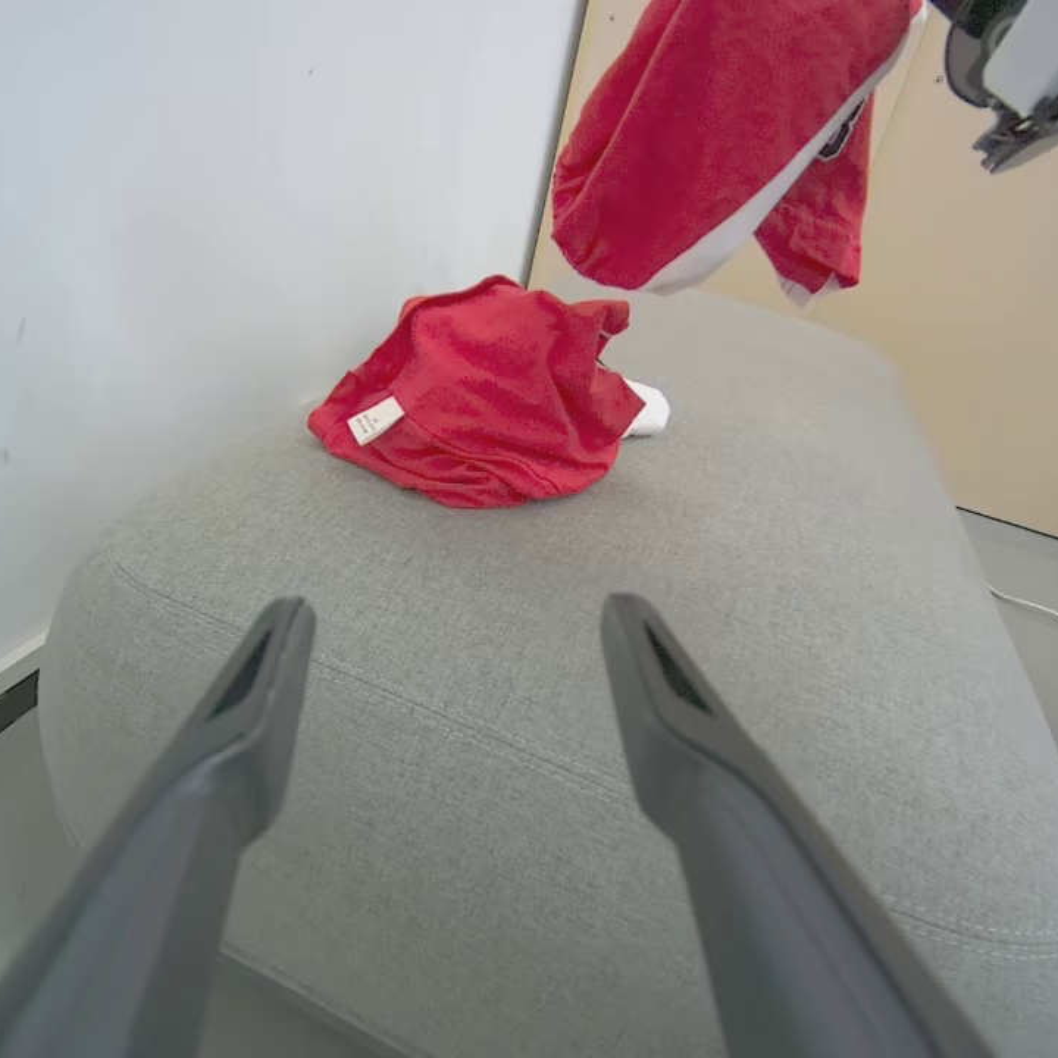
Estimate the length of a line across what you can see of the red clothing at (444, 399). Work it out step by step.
Physical size ≈ 18.9 cm
Endpoints: (309, 420), (616, 374)
Size in the image = √((616 - 309)² + (420 - 374)²) = 310 px
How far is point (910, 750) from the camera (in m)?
0.32
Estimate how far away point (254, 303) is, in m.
0.79
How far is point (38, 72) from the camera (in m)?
0.48
